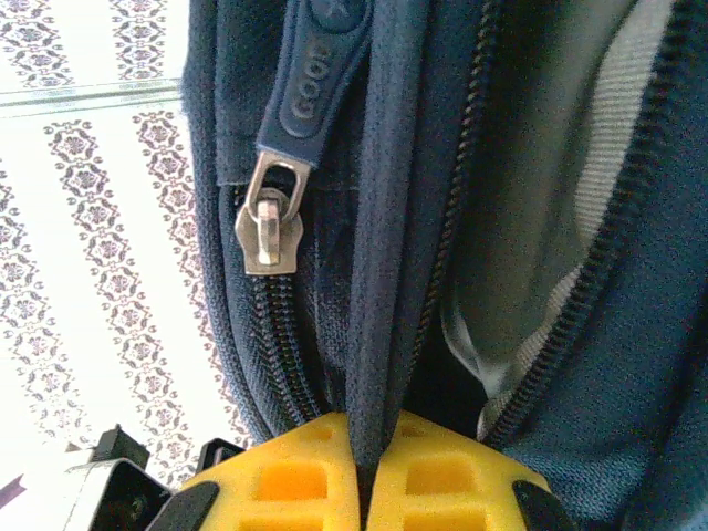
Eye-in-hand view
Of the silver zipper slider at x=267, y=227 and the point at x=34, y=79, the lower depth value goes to the silver zipper slider at x=267, y=227.
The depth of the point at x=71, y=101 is 69.4 centimeters.
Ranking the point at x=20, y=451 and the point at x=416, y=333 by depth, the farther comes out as the point at x=20, y=451.
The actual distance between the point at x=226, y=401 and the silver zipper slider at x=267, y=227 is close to 77.0 centimeters.
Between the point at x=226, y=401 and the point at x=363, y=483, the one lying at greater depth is the point at x=226, y=401.
